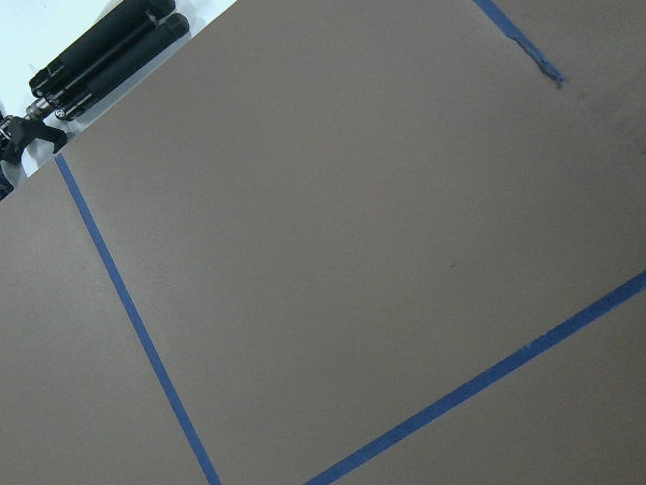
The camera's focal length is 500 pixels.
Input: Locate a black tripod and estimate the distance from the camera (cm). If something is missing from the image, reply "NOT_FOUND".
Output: <100, 42>, 58 cm
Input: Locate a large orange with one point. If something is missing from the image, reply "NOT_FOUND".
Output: NOT_FOUND
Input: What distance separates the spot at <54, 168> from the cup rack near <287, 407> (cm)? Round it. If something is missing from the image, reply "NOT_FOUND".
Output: NOT_FOUND
